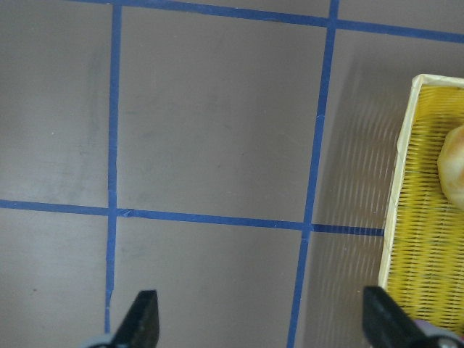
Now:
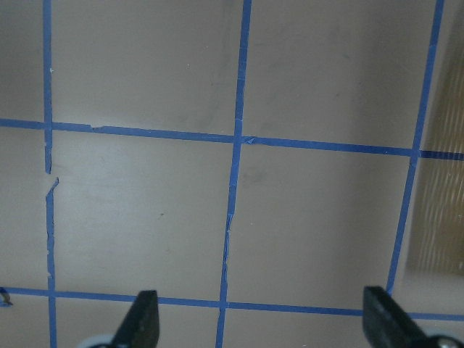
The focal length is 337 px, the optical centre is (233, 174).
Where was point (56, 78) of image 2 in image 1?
out of view
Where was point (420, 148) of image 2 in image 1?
[312, 221]
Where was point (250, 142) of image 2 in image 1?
[126, 215]
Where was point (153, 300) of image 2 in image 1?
on the gripper
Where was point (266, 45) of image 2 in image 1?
[138, 113]
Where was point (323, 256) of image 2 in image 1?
[213, 333]
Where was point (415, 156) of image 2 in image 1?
[307, 230]
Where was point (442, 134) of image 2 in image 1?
[335, 207]
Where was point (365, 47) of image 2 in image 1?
[247, 116]
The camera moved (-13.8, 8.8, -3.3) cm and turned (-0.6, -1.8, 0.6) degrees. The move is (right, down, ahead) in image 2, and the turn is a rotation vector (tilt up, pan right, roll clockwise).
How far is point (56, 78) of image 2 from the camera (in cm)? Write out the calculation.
Same point in image 1: out of view, so can't triangulate
Depth by eye ≈ 42.4 cm
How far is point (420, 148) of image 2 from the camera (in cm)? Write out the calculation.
Same point in image 1: (312, 221)
Lens distortion: small
Corrected for the turn = (312, 221) rotated by (0.6, 1.8, -0.6) degrees = (324, 217)
Disparity in x = 324 − 420 = -96 px
Pixels from centre = 324 − 233 = 91 px
Depth = (focal length × move right − pixels from centre × move ahead) / disparity = (337 × (-13.8) − 91 × (-3.3)) / (-96) = (-4650.6 − (-300.3)) / (-96) = -4350.3 / (-96) = 45.3 cm
